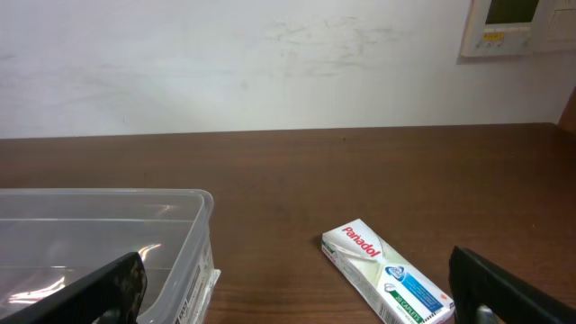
**From the camera, how far is the point at column 518, row 53? (Unit: centimetres) Reply in plain English.**
The camera is 54.2cm from the point at column 518, row 53.

**How far back from the lens is the point at column 509, row 206? (Unit: centimetres) Reply in plain English.**
38.0cm or so.

**Judge whether the point at column 530, row 231 lies more than 70cm away from the camera. Reply YES or NO.**
NO

**Distance of the point at column 488, row 273 from the lens? (Unit: centimetres) Reply in plain English.**
7.1cm.

**Camera distance of the point at column 484, row 24? (Unit: centimetres) Reply in plain English.**
Maybe 51.7cm.

**How far from the camera would you say the point at column 313, row 126 is? (Unit: centimetres) Reply in plain English.**
The depth is 62.7cm.

**Depth estimate for the point at column 91, row 247, please. (Unit: centimetres) Reply in plain English.**
The depth is 30.3cm.

